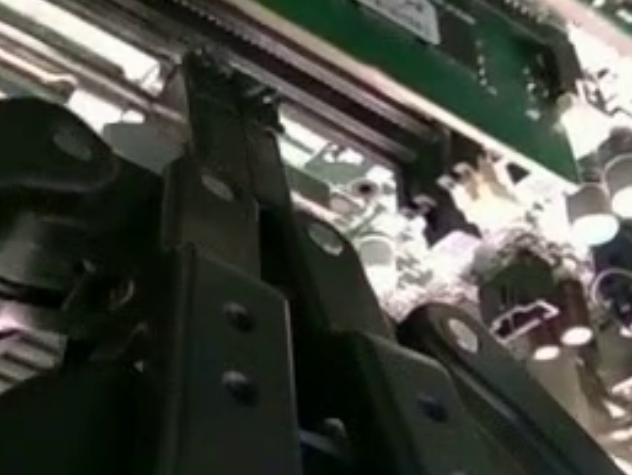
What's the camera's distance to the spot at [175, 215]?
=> Its depth is about 10.6cm.
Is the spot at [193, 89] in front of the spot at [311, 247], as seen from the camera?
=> No
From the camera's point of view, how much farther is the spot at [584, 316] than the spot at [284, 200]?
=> 8.2cm behind.
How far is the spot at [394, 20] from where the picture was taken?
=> It's roughly 13.2cm from the lens.
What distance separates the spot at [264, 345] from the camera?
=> 8.9cm.
